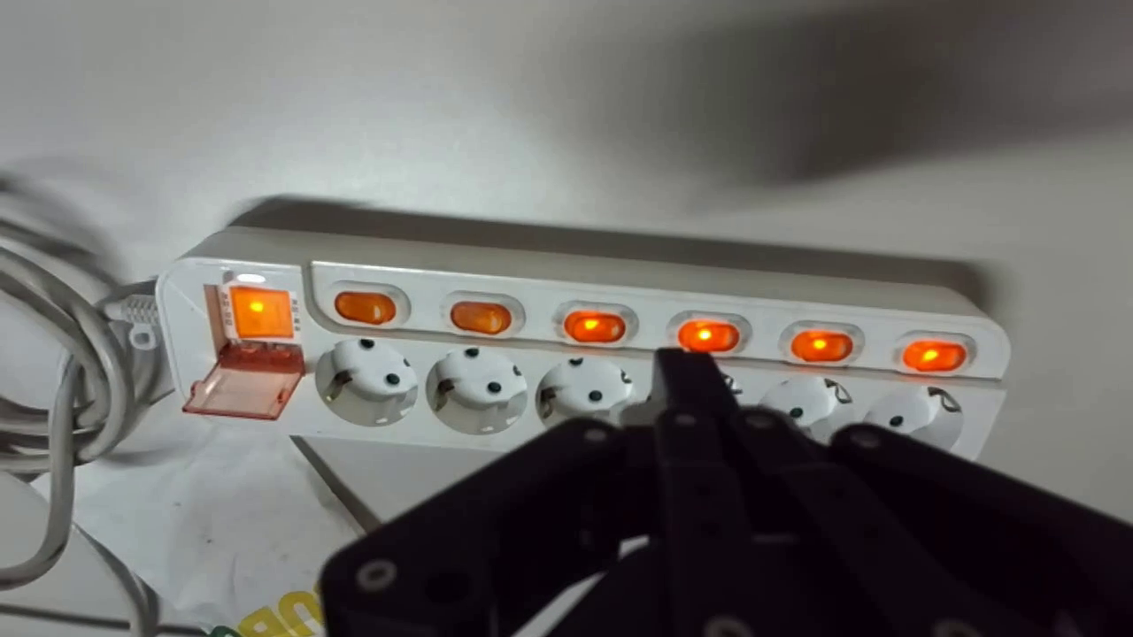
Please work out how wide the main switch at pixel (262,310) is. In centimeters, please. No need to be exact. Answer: 2 cm
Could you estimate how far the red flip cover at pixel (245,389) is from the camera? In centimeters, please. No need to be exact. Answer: 24 cm
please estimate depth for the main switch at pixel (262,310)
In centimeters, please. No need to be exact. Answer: 24 cm
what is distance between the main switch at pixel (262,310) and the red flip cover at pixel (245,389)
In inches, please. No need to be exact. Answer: 1 in
